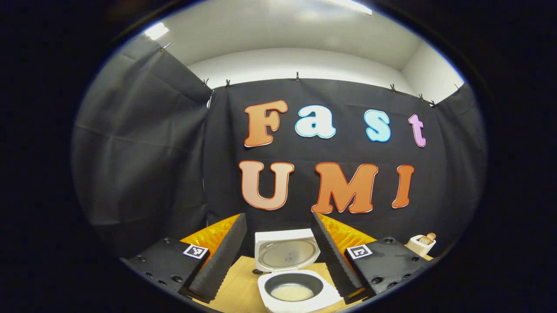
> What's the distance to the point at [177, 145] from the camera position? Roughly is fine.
25 inches
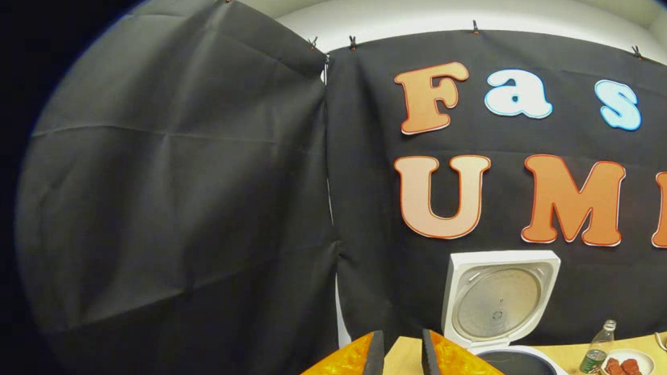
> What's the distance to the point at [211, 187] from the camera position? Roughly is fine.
24 inches
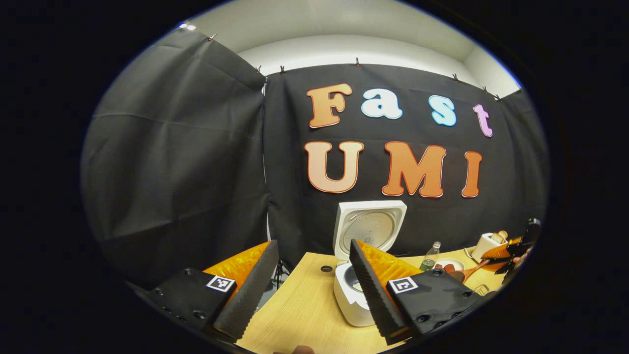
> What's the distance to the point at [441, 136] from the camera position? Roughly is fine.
25 inches
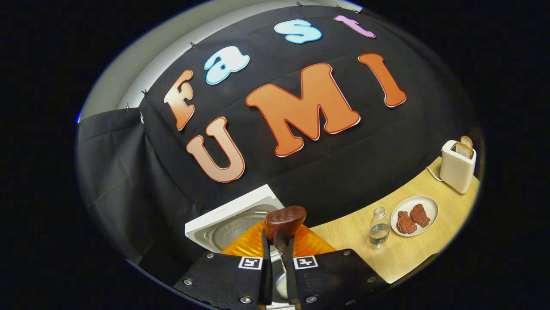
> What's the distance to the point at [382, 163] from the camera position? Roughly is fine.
18 inches
